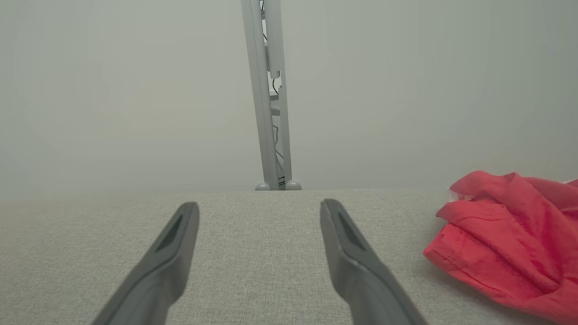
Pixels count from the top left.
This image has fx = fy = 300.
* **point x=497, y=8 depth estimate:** 571 mm
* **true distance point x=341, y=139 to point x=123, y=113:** 523 mm
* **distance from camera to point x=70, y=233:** 352 mm
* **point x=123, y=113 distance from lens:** 693 mm
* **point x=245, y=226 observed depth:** 347 mm
